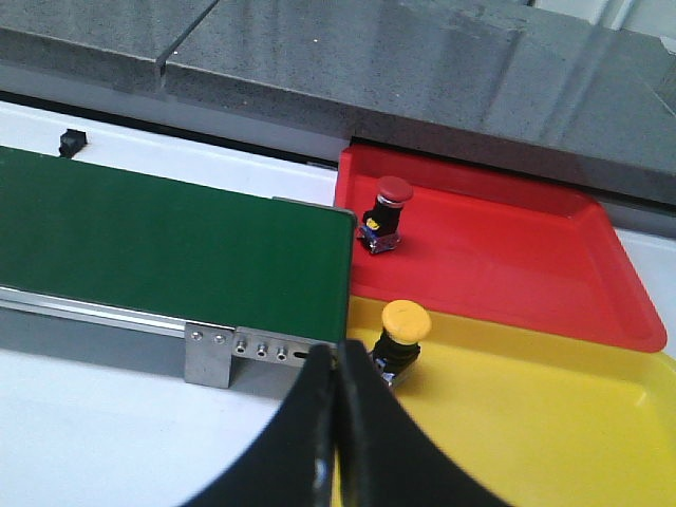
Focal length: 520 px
To keep the part of the red tray seen at <503, 248> in the shot while discarding one half, left or right, which half goes?
1: right
2: left
Answer:
2
Is the horizontal gap from the yellow tray seen at <555, 419> to the left edge bigger than half the image width?
1: no
2: yes
Answer:
2
